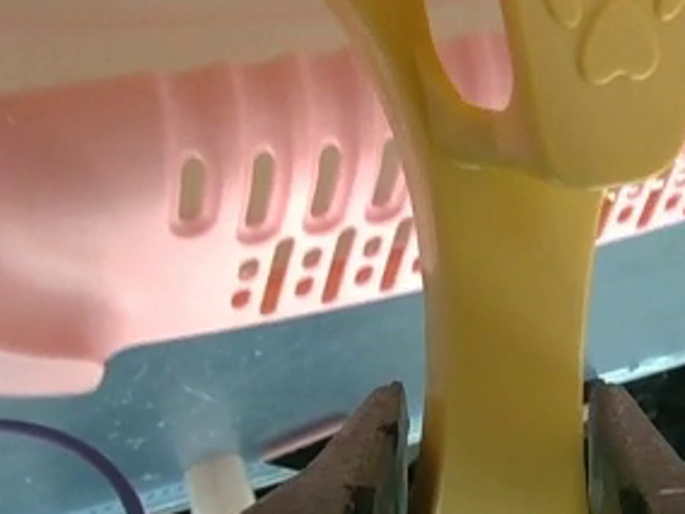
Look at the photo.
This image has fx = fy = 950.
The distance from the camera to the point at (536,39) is 8.4 centimetres.
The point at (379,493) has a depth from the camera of 10.1 centimetres.
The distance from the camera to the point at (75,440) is 55.2 centimetres.
